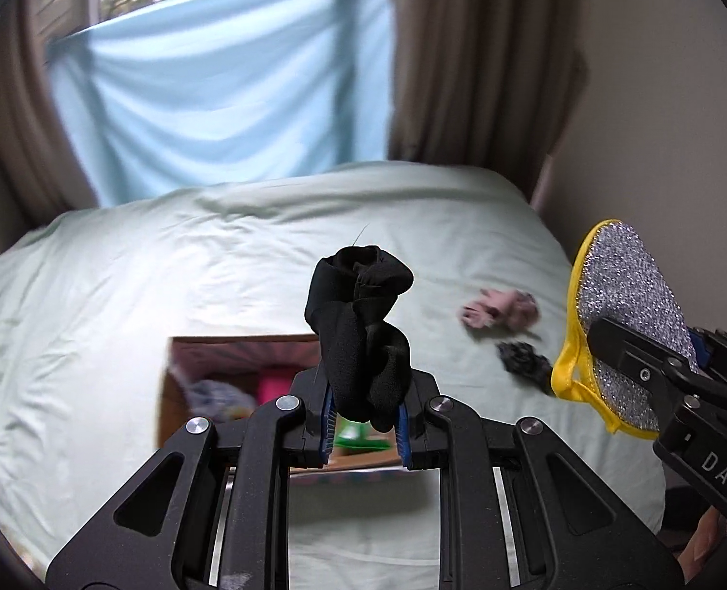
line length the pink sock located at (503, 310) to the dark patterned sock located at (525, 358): 9.1 centimeters
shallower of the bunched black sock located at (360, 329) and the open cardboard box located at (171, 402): the bunched black sock
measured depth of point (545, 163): 77.8 centimeters
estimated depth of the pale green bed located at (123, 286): 51.3 centimeters
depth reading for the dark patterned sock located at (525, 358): 40.4 centimeters
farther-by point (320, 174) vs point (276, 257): 11.6 centimeters
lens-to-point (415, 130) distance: 70.1 centimeters
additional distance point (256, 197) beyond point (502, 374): 21.6 centimeters
